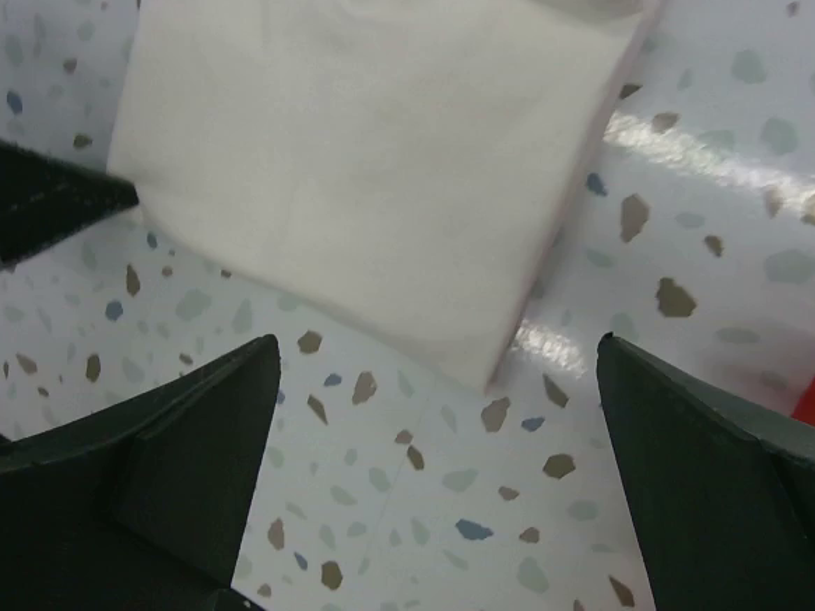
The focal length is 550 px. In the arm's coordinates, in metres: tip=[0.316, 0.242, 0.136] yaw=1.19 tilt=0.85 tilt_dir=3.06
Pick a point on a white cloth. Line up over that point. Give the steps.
White cloth: at (361, 120)
Going straight down, the gripper lands at: (511, 308)
Offset right in the picture: about -0.069 m
Offset up in the picture: about 0.084 m
Picture right, in the arm's axes = (cos(yaw), sin(yaw)) = (cos(1.19), sin(1.19)) = (0.372, 0.928)
Picture up, in the arm's axes = (-sin(yaw), cos(yaw)) = (-0.928, 0.372)
Move = offset right * picture right + offset up * picture up = -0.069 * (0.372, 0.928) + 0.084 * (-0.928, 0.372) = (-0.104, -0.033) m
Goal = tip + move = (0.316, 0.242) + (-0.104, -0.033) = (0.212, 0.209) m
Length of the move = sqrt((-0.104)^2 + (-0.033)^2) = 0.109 m
Lined up to begin with (within 0.02 m)? 0.109 >= 0.02, so no
